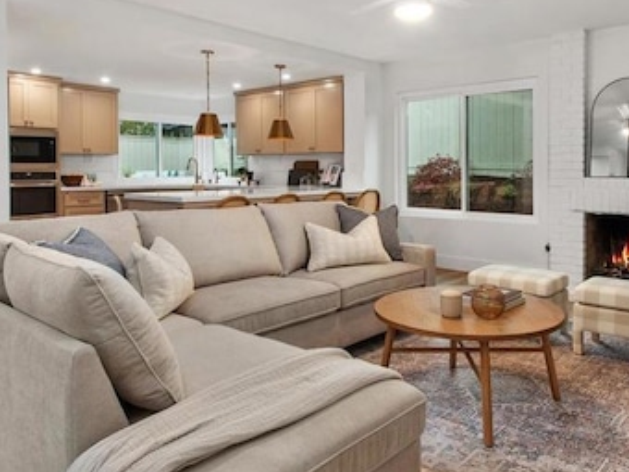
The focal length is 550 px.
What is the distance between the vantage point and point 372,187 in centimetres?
658

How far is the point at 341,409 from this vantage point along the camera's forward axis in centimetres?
161

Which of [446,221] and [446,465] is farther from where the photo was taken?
[446,221]

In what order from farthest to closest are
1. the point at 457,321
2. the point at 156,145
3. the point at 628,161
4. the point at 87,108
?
1. the point at 156,145
2. the point at 87,108
3. the point at 628,161
4. the point at 457,321

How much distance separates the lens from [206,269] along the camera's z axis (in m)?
3.24

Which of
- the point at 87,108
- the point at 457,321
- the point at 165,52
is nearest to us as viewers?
the point at 457,321

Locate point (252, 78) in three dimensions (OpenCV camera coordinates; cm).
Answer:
(-83, -220, 767)

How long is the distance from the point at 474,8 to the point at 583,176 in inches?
74.8

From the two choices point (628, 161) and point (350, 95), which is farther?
point (350, 95)

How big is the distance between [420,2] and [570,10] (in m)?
1.91

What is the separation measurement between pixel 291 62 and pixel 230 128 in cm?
420

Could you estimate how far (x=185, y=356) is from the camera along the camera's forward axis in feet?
7.12

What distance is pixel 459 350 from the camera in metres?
3.14

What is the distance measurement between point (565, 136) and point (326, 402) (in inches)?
171

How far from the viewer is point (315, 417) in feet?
5.16

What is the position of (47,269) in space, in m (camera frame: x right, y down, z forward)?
(-0.75, 0.09, 1.70)

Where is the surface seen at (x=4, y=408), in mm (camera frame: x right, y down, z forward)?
(-891, 494, 1789)

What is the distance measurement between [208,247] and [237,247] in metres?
0.20

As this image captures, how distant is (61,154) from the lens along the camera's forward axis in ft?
26.0

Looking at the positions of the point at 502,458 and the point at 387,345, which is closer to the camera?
the point at 502,458

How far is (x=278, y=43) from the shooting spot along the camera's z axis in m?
5.42

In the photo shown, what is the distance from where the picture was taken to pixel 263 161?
8.76 m

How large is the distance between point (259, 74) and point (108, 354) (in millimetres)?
6241
